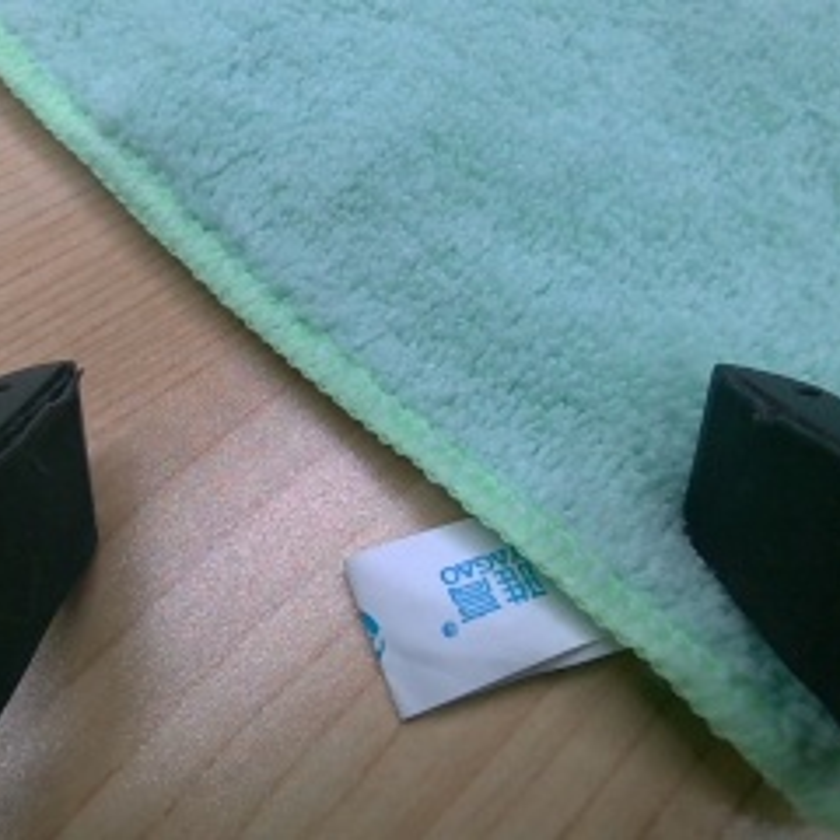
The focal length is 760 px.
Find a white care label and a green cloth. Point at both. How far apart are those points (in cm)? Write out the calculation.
White care label: at (474, 624), depth ≈ 9.3 cm
Green cloth: at (526, 204), depth ≈ 11.3 cm
Difference in the image plane ≈ 5.8 cm
Depth difference = 11.3 - 9.3 = 2.0 cm
Distance = sqrt(difference in the image plane^2 + depth difference^2) = sqrt(5.8^2 + 2.0^2) = 6.1 cm
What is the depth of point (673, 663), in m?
0.085
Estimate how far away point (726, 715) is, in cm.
8.3
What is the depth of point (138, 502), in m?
0.102
